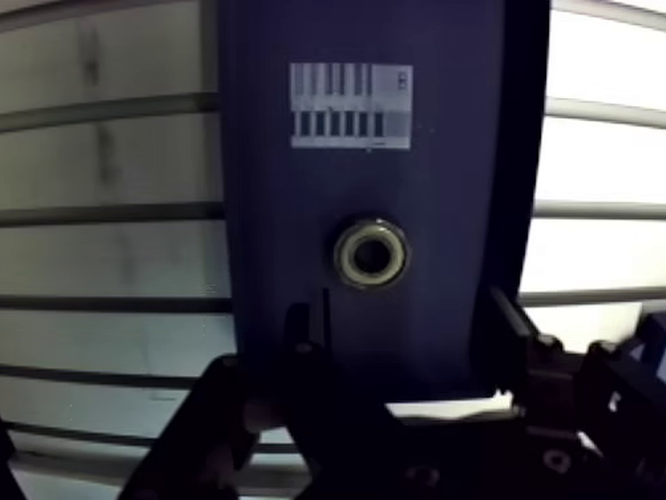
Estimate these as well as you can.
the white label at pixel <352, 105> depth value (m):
0.205
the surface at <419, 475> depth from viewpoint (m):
0.080
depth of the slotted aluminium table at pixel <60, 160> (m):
0.215
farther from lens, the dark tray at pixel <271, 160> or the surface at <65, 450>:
surface at <65, 450>
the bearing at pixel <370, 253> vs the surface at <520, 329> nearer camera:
surface at <520, 329>
